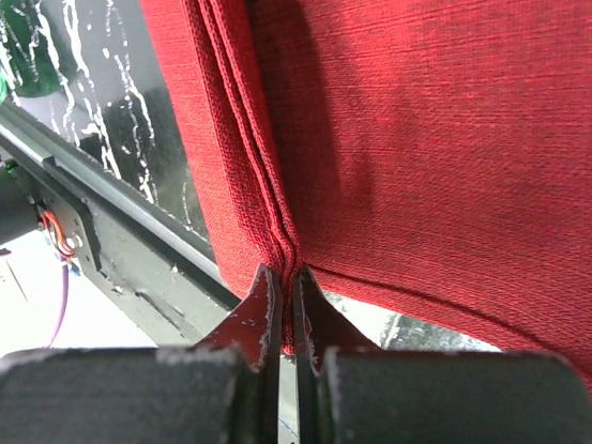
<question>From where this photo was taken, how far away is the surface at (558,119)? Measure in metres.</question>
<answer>0.091</answer>
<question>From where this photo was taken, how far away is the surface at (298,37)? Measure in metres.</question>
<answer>0.126</answer>
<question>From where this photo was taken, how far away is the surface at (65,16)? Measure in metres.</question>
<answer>0.215</answer>
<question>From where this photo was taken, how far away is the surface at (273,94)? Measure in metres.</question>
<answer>0.140</answer>
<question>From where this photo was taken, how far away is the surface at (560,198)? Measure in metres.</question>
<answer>0.097</answer>
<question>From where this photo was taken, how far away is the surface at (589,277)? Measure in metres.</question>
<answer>0.100</answer>
